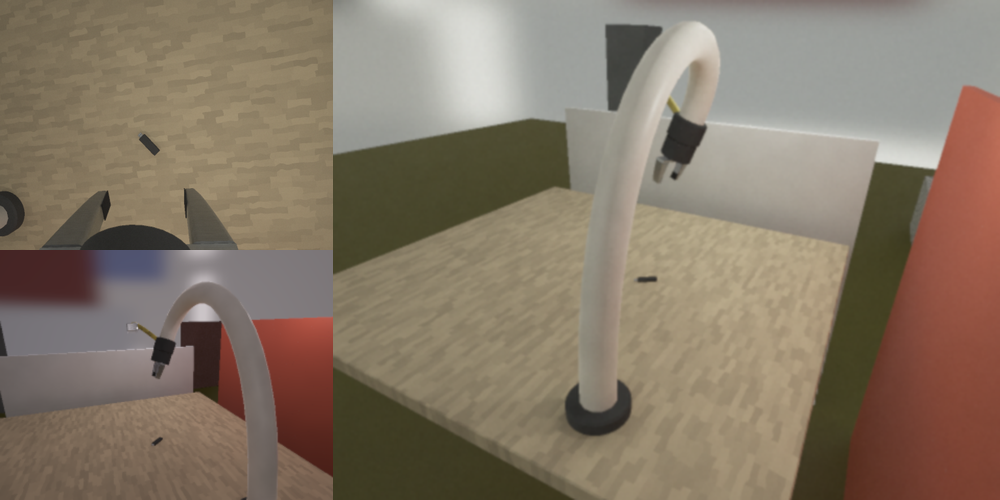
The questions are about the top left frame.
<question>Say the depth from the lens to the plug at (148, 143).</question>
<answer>35.9 centimeters</answer>
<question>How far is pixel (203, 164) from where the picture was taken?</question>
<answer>35.4 centimeters</answer>
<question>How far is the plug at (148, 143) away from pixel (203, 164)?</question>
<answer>10.5 centimeters</answer>
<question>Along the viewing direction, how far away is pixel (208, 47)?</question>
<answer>34.0 centimeters</answer>
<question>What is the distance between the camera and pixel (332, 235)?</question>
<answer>32.7 centimeters</answer>
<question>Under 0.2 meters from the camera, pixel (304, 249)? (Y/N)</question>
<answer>N</answer>
